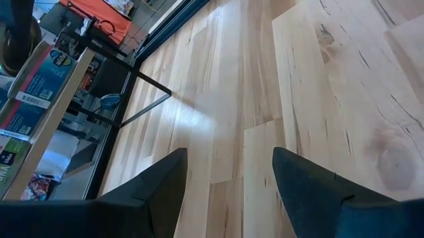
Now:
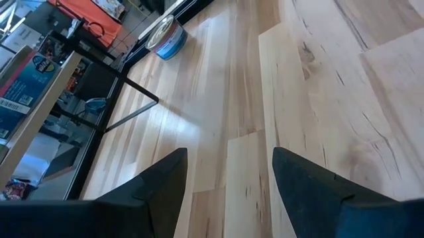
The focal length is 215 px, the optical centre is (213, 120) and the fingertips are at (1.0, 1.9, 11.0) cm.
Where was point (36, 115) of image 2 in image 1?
[55, 110]
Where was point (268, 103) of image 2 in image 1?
[285, 90]
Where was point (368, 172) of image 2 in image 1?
[399, 158]
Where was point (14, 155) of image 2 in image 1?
[36, 151]
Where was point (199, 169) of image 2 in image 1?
[216, 160]
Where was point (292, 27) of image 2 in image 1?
[308, 9]
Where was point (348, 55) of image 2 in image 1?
[372, 33]
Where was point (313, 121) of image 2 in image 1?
[335, 106]
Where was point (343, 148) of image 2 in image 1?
[369, 133]
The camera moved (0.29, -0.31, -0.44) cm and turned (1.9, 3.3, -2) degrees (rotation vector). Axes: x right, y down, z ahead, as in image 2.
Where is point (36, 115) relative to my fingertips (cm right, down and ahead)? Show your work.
In image 1: (55, 110)
Lens distortion: small
Without the rotation = (55, 110) rotated by (-1.9, -3.3, 2) degrees = (36, 111)
Disparity in y = 111 − 115 = -4 px, too small to triangulate
Estimated depth ≈ 23.7 cm
Right of the camera ≈ -19.8 cm
Down from the camera ≈ -0.6 cm
From the fingertips = (right, down, depth) − fingertips = (-19.8, -0.6, 23.7) − (1.0, 1.9, 11.0) = (-20.8, -2.5, 12.7) cm
Would closing now pinch that exact spot? no
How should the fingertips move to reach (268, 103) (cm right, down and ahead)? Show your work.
In image 1: (285, 90)
Lens distortion: small
Without the rotation = (285, 90) rotated by (-1.9, -3.3, 2) degrees = (272, 100)
Disparity in x = 272 − 268 = 4 px, too small to triangulate
Estimated depth ≈ 21.6 cm
Right of the camera = (x − centre x) × depth / focal length = (268 − 213) × 21.6 / 215 = 5.5 cm
Down from the camera = (y − centre y) × depth / focal length = (103 − 120) × 21.6 / 215 = -1.7 cm
From the fingertips = (right, down, depth) − fingertips = (5.5, -1.7, 21.6) − (1.0, 1.9, 11.0) = (4.5, -3.6, 10.6) cm
Would closing now pinch that exact spot? no
